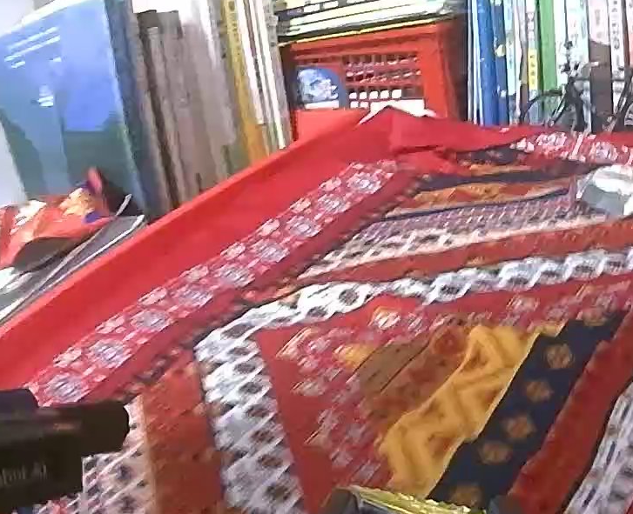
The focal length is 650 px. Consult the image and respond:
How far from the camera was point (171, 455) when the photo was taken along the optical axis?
0.332 m

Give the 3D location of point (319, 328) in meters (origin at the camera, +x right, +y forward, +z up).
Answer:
(0.001, 0.407, -0.045)

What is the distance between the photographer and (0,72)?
0.607m

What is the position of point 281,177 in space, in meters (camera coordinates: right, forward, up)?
(-0.034, 0.610, 0.075)

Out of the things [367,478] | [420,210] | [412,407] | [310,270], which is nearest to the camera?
[367,478]

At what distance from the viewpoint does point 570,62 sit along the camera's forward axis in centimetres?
60.7

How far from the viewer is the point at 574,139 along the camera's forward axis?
0.591 metres

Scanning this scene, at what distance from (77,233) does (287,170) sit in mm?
210

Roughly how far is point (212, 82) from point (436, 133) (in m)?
0.247

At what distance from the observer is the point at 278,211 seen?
55.4 cm

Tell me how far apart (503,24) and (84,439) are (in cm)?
58.2

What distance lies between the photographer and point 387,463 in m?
0.289

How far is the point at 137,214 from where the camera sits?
584 millimetres

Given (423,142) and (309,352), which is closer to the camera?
(309,352)

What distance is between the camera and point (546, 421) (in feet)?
0.935

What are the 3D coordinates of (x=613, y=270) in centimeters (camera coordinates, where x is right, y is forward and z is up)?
(19.1, 38.9, -0.5)

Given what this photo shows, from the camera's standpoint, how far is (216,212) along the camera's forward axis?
0.568m

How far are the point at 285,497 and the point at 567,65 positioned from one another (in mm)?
522

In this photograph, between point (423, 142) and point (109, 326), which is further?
point (423, 142)

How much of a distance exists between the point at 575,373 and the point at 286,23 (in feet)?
1.928

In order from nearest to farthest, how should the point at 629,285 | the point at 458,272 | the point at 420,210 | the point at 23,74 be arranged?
the point at 629,285 < the point at 458,272 < the point at 420,210 < the point at 23,74

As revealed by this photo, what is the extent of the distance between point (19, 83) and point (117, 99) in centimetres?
14.9

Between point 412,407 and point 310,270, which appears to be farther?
point 310,270
